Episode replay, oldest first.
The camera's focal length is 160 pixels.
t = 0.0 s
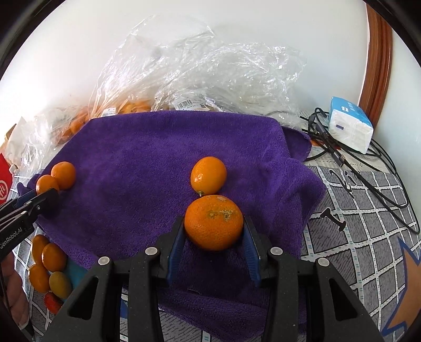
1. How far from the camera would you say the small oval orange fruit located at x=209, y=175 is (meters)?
approximately 0.138 metres
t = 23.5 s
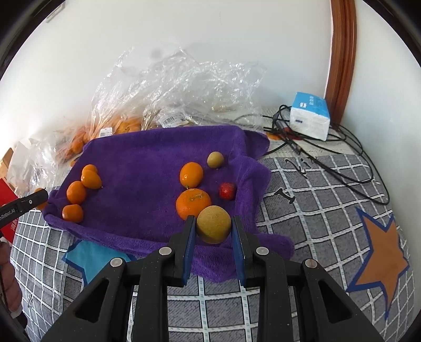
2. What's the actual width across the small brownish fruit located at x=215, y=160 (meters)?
approximately 0.024 metres
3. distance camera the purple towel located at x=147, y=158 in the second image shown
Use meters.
approximately 0.277 metres
